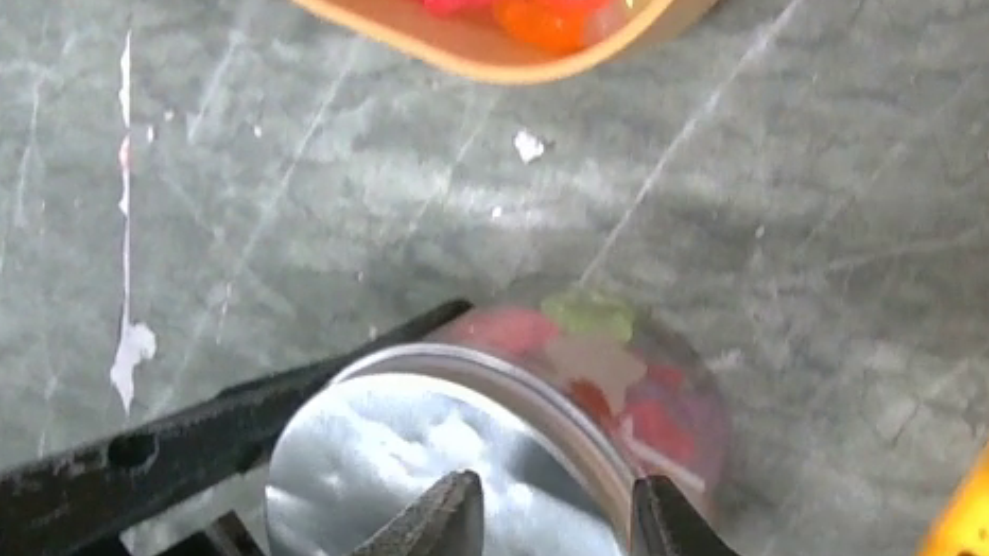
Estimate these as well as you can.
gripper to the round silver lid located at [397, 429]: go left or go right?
Left.

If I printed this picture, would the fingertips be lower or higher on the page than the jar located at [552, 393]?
Lower.

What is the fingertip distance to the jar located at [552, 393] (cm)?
2.0cm.

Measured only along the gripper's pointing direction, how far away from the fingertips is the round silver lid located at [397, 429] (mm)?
18mm.

